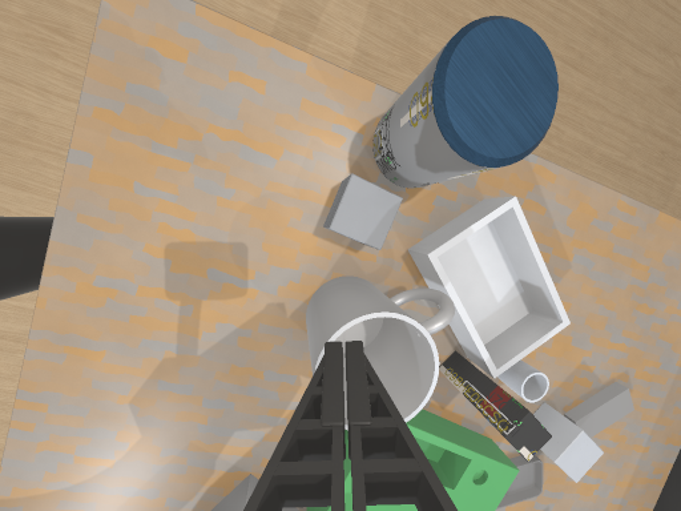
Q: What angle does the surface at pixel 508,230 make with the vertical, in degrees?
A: 0
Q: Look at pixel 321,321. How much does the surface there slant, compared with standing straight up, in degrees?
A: 0
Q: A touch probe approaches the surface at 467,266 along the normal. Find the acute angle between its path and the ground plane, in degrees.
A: 90
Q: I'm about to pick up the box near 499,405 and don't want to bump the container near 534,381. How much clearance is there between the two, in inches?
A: 0.8
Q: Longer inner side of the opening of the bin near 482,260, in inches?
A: 5.0
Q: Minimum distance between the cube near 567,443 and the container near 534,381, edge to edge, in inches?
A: 2.6
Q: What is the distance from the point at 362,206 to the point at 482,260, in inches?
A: 5.8
